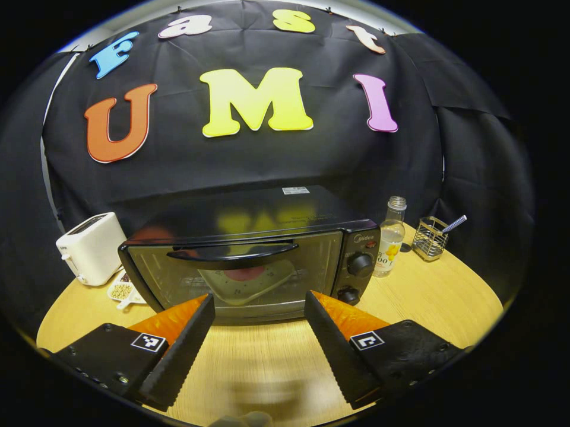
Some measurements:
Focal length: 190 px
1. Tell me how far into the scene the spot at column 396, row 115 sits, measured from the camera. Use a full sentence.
The depth of the spot at column 396, row 115 is 538 millimeters.
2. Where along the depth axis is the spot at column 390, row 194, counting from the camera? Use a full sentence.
Relative to the camera, the spot at column 390, row 194 sits at a depth of 641 millimeters.
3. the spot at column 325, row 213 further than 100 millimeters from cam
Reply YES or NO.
YES
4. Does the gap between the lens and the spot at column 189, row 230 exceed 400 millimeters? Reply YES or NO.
NO
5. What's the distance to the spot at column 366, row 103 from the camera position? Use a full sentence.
Judging by eye, the spot at column 366, row 103 is 509 millimeters from the camera.
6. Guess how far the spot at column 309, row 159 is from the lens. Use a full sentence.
The distance from the camera to the spot at column 309, row 159 is 534 millimeters.
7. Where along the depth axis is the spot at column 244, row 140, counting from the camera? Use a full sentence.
In camera coordinates, the spot at column 244, row 140 has a depth of 481 millimeters.
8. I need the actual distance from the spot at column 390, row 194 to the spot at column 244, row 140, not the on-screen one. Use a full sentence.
The estimated distance from the spot at column 244, row 140 to the spot at column 390, row 194 is 557 millimeters.
